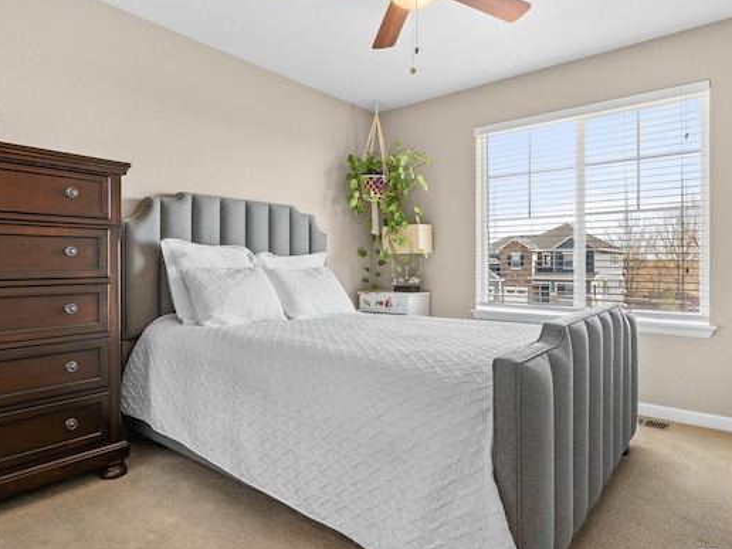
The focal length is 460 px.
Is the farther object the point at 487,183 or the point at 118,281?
the point at 487,183

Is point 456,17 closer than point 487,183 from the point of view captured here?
Yes

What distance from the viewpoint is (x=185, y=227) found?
2.93 metres

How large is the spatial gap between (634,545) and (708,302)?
2.04 m

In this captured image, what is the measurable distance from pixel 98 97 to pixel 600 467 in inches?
125

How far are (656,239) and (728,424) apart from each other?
1255 millimetres

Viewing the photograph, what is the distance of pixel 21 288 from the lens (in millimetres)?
1866

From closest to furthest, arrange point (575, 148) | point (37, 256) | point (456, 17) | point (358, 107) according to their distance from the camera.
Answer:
1. point (37, 256)
2. point (456, 17)
3. point (575, 148)
4. point (358, 107)

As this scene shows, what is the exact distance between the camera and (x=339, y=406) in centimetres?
163

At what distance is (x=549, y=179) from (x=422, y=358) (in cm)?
274

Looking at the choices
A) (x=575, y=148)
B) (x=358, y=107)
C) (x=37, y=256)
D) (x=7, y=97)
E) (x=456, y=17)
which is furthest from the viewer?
(x=358, y=107)

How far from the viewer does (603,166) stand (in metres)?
3.59

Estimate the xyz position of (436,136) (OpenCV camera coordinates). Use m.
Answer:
(0.65, -1.29, 4.37)

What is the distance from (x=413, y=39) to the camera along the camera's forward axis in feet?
10.4

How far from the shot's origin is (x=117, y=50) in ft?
8.89

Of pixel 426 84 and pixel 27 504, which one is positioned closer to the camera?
pixel 27 504

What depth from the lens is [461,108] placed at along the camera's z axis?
4.20m

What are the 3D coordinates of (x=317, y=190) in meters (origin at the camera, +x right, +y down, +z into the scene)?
(-0.45, -0.76, 4.15)

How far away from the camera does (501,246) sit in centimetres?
411

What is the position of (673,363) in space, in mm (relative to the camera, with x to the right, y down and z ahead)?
(2068, 601, 3307)

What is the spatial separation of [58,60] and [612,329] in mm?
3183

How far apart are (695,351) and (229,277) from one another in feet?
10.1

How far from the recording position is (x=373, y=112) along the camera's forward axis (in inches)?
186
